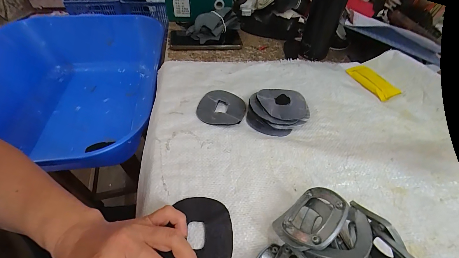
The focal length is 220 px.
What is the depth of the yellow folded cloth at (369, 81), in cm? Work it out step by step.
Edge pixels: (351, 67), (392, 97)
Physical span ~ 10.2 cm
Span in pixels = sqrt((392 - 351)**2 + (97 - 67)**2) = 51 px
Depth = focal length * physical span / span in pixels = 220 * 10.2 / 51 = 44.0 cm
